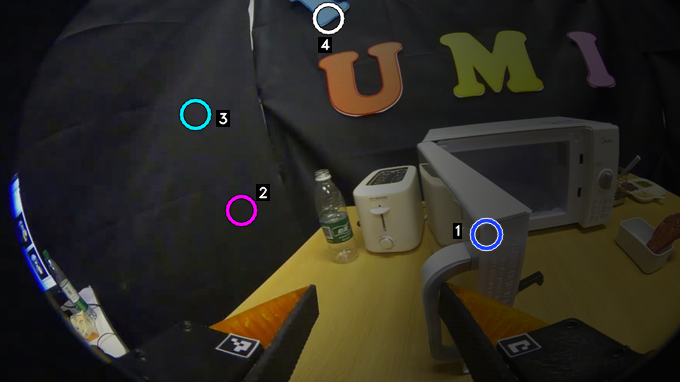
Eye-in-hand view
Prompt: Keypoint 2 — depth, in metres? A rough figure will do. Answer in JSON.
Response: {"estimate_m": 0.78}

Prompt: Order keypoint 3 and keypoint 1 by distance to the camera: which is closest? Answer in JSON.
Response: {"estimate": "keypoint 1"}

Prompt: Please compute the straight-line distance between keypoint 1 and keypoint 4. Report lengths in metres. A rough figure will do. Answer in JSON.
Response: {"estimate_m": 0.99}

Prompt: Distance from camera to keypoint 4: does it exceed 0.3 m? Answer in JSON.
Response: {"estimate": true}

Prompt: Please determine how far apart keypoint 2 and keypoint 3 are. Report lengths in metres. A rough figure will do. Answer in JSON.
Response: {"estimate_m": 0.39}

